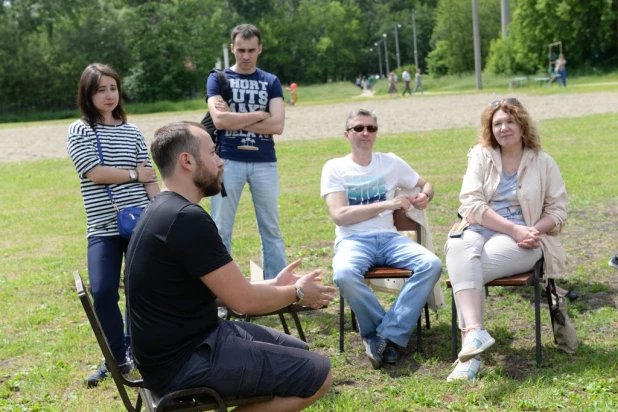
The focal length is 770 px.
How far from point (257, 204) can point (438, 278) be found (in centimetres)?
179

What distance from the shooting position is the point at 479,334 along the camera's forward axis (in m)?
4.60

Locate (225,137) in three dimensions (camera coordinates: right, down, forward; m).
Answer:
(-0.67, -0.55, 6.18)

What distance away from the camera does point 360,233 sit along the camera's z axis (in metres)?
5.46

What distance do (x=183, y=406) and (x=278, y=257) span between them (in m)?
3.16

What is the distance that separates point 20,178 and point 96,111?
13400 millimetres

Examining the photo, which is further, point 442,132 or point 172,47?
point 172,47

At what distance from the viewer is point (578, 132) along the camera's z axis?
706 inches

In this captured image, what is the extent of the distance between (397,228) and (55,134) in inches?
1098

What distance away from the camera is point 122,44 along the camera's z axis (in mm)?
69875

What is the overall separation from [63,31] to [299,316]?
68923 millimetres

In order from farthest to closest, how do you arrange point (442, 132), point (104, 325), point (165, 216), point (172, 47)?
point (172, 47)
point (442, 132)
point (104, 325)
point (165, 216)

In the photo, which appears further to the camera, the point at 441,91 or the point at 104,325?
the point at 441,91

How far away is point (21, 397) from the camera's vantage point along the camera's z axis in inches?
191

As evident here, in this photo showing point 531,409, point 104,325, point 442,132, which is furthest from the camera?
point 442,132

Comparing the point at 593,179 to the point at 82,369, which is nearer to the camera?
the point at 82,369

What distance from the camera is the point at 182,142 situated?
3260 millimetres

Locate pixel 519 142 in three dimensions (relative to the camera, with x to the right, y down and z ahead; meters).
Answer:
(1.44, -0.43, 5.25)

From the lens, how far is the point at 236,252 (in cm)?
855

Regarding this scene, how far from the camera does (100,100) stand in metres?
5.03

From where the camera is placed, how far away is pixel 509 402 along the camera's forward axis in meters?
4.21

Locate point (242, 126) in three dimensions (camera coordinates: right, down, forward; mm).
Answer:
(-523, -626, 6059)

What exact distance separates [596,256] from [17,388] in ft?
17.0
